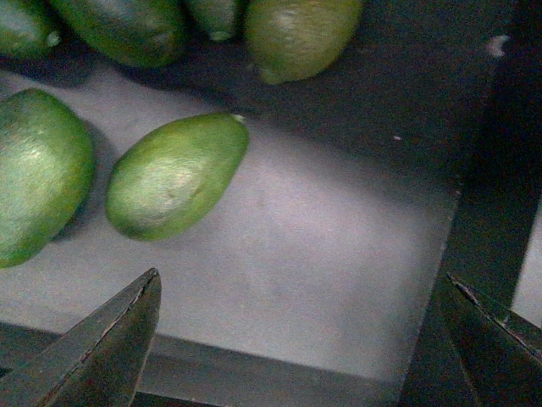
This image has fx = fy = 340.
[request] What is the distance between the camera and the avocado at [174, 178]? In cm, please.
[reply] about 16.5 centimeters
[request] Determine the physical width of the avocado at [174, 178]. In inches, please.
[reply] about 2.0 inches
